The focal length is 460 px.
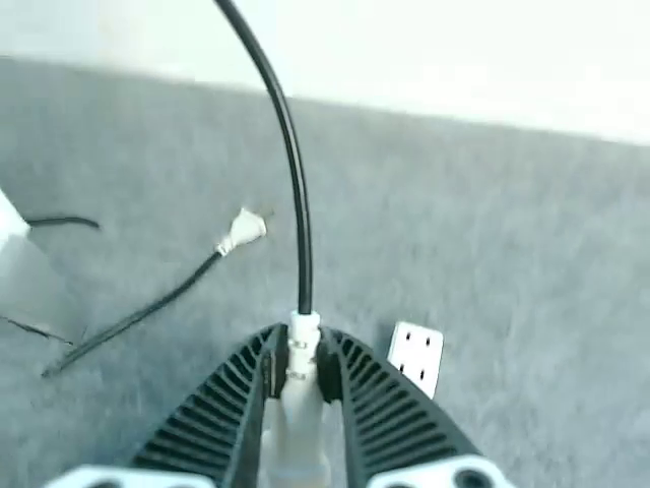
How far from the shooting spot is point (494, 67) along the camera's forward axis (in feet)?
1.47

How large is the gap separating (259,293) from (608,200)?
0.995ft

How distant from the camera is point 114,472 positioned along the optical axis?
0.07 m

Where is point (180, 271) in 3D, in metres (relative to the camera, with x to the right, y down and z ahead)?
(-0.115, 0.020, 0.336)

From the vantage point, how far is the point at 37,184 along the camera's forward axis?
0.39 metres

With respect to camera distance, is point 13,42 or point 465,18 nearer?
point 465,18

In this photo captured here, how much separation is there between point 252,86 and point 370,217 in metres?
0.23

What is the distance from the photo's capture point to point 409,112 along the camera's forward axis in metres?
0.47

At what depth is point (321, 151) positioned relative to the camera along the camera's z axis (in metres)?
0.42

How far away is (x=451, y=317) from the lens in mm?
314

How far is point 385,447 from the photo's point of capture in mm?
85

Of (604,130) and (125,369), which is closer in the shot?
(125,369)

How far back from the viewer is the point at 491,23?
419 mm

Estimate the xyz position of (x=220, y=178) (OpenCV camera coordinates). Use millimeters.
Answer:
(-102, -58, 401)

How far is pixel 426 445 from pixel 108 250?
0.33m

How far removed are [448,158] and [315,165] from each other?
122 mm

